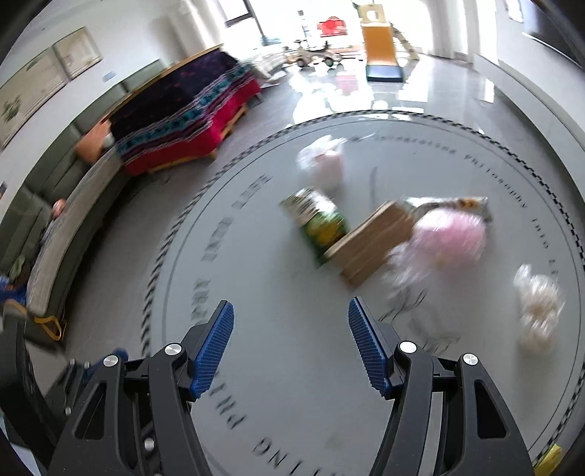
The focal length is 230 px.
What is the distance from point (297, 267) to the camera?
0.291 m

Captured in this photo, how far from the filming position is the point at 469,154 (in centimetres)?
31.9

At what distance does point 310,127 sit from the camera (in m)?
0.481

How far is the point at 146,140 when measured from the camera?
48.16 inches

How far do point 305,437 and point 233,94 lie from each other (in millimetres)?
1856

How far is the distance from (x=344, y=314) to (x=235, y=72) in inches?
72.01

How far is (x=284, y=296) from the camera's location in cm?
27.3

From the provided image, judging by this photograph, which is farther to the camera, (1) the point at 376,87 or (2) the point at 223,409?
(1) the point at 376,87

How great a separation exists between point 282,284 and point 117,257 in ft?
4.625

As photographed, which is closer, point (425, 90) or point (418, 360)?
point (418, 360)

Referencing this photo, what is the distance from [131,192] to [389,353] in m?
2.129

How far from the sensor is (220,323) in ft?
0.322

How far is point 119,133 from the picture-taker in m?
1.161

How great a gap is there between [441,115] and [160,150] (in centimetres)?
192.4

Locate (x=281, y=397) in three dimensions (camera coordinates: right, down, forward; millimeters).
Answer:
(-12, 172, 203)

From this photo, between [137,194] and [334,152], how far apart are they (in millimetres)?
1778

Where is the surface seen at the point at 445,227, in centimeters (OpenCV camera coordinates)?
(15.6, -1.2, 19.6)

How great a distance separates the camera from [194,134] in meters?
1.153

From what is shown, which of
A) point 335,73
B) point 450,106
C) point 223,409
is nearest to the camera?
point 223,409

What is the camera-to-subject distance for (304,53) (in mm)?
2089

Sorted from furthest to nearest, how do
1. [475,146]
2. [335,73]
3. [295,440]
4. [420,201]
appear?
[335,73], [475,146], [420,201], [295,440]

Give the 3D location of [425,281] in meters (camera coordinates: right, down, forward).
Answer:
(0.157, 0.050, 0.233)

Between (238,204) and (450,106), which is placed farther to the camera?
(450,106)
